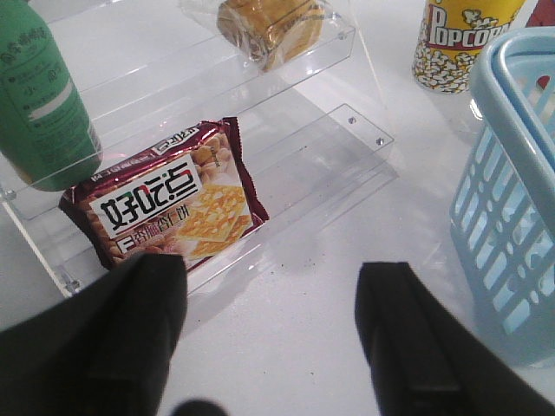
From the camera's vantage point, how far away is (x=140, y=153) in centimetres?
32.9

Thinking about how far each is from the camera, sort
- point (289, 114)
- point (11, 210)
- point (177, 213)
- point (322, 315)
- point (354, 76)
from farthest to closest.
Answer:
1. point (354, 76)
2. point (289, 114)
3. point (322, 315)
4. point (177, 213)
5. point (11, 210)

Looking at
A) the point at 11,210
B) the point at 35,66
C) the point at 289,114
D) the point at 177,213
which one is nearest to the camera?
the point at 35,66

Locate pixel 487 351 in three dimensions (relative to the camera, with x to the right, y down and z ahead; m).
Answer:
(0.038, 0.030, 0.079)

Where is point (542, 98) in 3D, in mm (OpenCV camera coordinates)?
(215, -74, 349)

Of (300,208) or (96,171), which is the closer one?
(96,171)

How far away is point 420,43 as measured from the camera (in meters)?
0.543

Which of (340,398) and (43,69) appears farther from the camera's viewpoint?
(340,398)

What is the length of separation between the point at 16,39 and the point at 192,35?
0.425 m

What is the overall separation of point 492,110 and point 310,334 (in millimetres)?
226

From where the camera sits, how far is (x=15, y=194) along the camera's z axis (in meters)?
0.311

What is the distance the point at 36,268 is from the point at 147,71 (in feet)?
0.999

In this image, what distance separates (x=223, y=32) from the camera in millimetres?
400

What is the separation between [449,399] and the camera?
0.229 ft

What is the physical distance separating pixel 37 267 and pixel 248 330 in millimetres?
210

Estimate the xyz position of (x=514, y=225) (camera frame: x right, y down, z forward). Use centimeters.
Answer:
(16.6, 2.6, 30.1)

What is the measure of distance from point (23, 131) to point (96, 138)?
6.3 cm

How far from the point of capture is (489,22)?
0.469 meters

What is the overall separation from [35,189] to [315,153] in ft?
0.948

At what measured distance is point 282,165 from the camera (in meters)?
0.485

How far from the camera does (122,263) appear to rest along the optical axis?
0.105 meters

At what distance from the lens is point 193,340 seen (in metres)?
0.365

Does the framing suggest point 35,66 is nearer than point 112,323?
No
